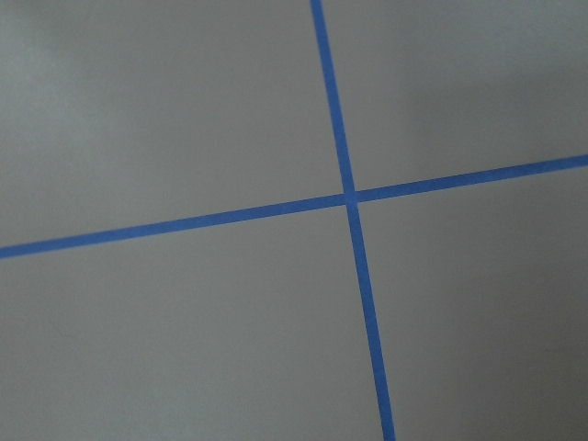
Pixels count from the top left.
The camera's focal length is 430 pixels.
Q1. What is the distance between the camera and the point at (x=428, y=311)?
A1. 35 centimetres

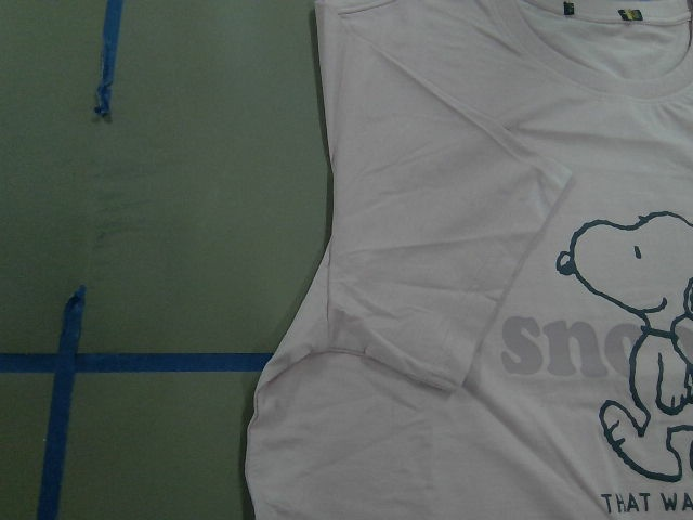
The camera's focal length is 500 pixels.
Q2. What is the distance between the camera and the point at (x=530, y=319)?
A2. 31 centimetres

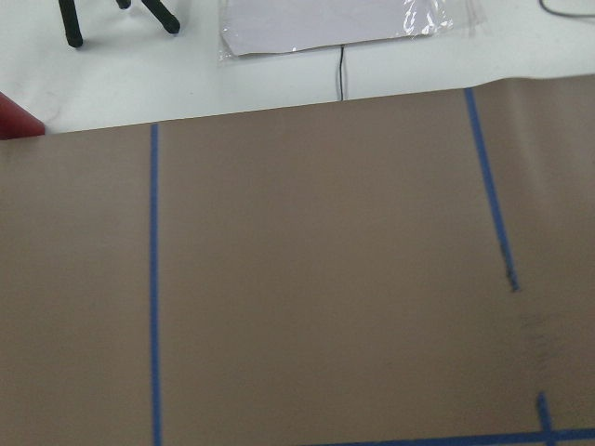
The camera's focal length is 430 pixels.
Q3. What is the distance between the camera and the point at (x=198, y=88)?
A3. 60 centimetres

